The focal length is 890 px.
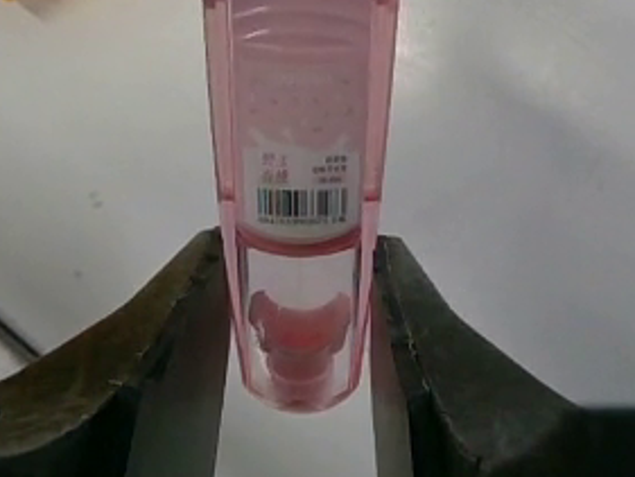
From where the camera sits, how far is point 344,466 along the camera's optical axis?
44.6cm

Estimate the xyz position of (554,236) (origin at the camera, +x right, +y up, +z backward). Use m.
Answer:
(0.110, 0.002, -0.412)

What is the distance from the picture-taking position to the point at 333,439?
17.60 inches

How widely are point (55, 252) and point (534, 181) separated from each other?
256 millimetres

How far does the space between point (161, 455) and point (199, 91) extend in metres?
0.385

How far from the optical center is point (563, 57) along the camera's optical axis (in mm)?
407

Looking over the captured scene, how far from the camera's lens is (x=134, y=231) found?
1.548 ft

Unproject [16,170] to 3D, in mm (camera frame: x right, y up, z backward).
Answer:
(-166, 38, -490)

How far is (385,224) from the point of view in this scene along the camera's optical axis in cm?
43.4

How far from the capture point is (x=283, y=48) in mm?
128

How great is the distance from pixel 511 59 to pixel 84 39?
0.751ft

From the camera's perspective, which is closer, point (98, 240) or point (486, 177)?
point (486, 177)

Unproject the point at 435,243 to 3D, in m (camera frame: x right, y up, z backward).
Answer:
(0.056, -0.001, -0.428)

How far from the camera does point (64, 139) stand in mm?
481

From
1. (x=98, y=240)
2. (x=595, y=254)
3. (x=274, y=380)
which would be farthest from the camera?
(x=98, y=240)

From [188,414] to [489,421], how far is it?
4.2 cm

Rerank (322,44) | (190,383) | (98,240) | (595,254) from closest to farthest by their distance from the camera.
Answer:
(190,383) < (322,44) < (595,254) < (98,240)

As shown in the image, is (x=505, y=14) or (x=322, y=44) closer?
(x=322, y=44)

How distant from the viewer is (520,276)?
1.370ft

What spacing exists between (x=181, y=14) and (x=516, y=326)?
23.2 centimetres

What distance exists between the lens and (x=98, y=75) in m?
0.474

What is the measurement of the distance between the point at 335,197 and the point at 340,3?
1.30 inches

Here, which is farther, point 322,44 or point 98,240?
point 98,240
